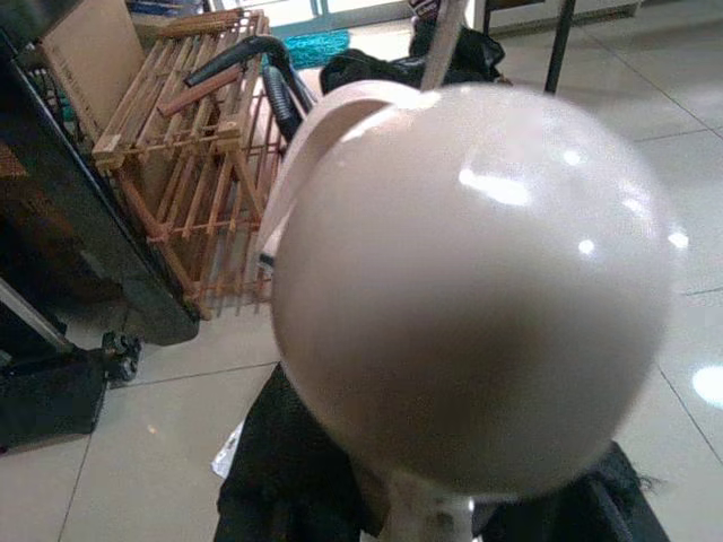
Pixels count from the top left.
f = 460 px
the surface at x=702, y=459 → the surface at x=342, y=63 length: 104 cm
depth of the surface at x=618, y=340: 5 cm
shallower of the surface at x=219, y=203 and the surface at x=93, y=139: the surface at x=93, y=139
depth reading for the surface at x=702, y=459: 75 cm
